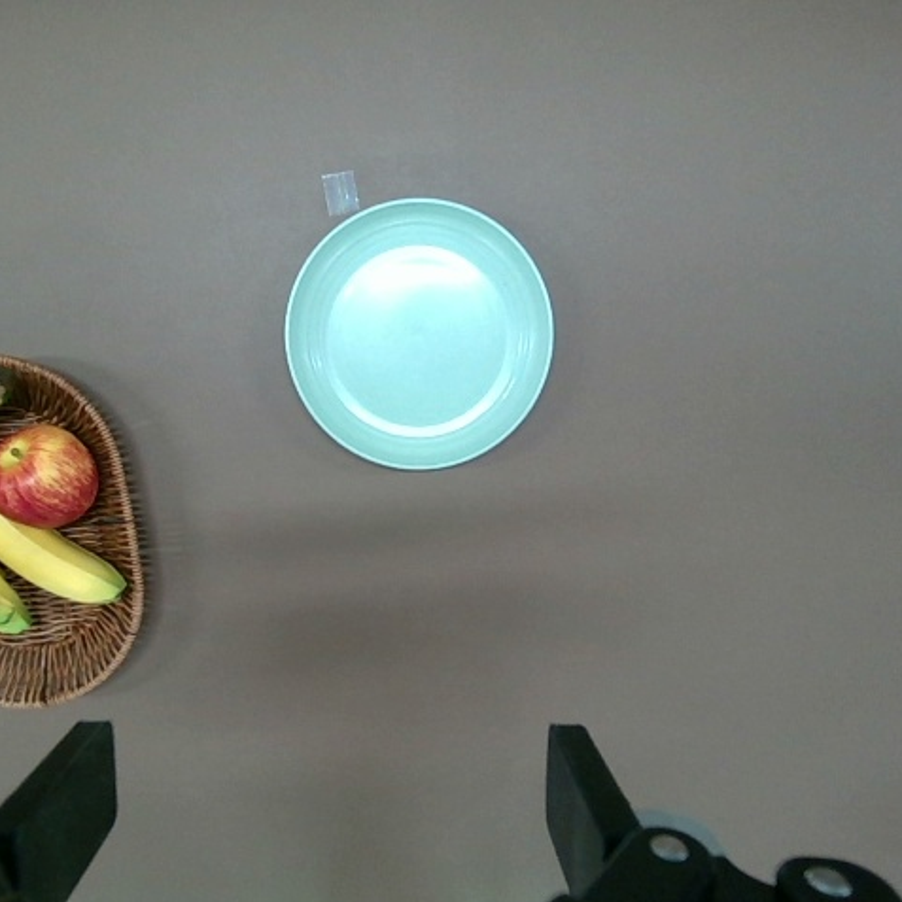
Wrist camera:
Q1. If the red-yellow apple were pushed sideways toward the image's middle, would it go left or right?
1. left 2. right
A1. 2

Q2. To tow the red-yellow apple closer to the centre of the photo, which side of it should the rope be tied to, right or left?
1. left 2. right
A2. 2

